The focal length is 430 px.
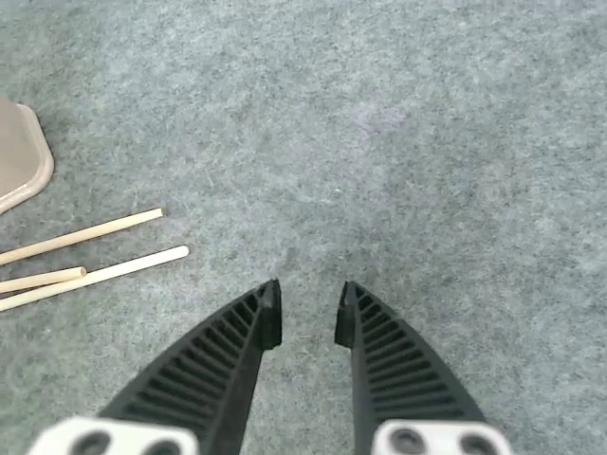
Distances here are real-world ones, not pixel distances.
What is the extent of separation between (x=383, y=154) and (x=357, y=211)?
3.3 cm

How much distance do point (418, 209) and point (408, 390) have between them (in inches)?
5.03

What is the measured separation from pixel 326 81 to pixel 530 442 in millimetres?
194

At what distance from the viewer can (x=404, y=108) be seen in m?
0.23

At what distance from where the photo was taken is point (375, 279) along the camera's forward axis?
19.8cm

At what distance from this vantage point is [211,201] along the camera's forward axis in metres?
0.23

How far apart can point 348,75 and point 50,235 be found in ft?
0.62

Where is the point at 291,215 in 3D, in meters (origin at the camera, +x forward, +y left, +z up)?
(0.217, 0.004, 0.004)

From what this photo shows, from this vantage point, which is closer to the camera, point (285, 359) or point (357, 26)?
point (285, 359)

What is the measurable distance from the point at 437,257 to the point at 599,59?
0.13 m

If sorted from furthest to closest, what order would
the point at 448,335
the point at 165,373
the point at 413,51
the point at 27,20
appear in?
the point at 27,20
the point at 413,51
the point at 448,335
the point at 165,373

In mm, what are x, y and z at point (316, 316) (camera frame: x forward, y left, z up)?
(197, -8, -42)

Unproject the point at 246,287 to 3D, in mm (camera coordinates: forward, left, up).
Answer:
(208, 26, -31)

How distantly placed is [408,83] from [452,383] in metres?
0.18

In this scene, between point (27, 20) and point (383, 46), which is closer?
point (383, 46)

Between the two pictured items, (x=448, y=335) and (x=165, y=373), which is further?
(x=448, y=335)

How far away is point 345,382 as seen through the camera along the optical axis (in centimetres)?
18.4

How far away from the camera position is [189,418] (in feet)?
0.27

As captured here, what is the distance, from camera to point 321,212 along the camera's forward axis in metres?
0.21

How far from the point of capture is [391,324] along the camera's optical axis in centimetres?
11.3

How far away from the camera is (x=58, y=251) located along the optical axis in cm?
23.6

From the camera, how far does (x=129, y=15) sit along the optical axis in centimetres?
29.0

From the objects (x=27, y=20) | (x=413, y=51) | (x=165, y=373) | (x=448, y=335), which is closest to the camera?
(x=165, y=373)
